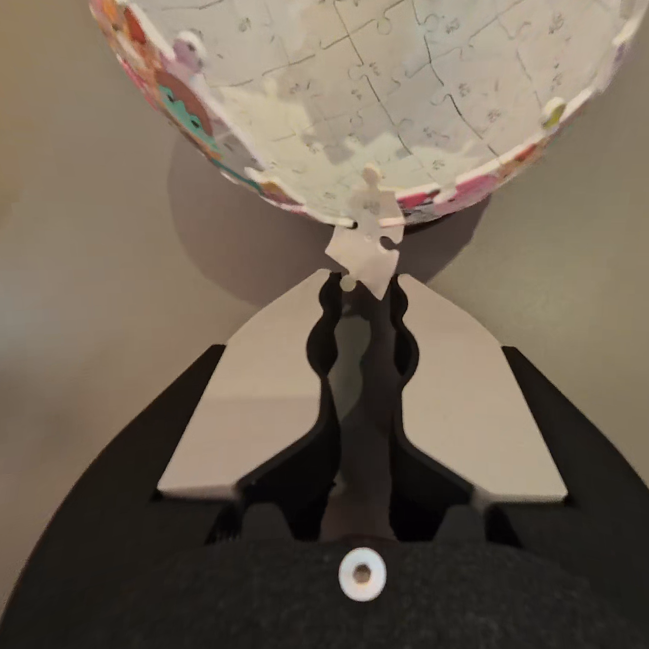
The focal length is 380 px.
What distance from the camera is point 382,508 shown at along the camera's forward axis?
0.136 meters

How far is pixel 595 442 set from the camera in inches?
2.61

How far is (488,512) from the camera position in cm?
6.0

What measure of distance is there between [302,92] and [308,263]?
6.1cm

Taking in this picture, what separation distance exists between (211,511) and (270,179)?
65mm

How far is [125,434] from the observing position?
0.076m

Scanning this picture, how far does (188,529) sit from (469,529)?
0.137 feet

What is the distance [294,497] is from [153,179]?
0.525 feet

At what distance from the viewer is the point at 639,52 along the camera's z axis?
0.140 m

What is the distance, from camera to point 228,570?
0.052 meters

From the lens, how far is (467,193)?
3.28 inches

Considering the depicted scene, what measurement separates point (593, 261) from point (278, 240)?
12.4cm

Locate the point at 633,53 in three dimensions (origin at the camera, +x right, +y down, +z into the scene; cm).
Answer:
(12.8, -11.2, 14.0)

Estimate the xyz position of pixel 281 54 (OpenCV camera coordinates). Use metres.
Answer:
(-0.012, -0.081, 0.114)

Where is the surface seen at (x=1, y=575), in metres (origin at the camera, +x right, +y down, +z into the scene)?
(-0.119, 0.094, 0.163)

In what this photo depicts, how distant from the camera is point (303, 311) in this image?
0.346ft

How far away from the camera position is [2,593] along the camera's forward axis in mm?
162
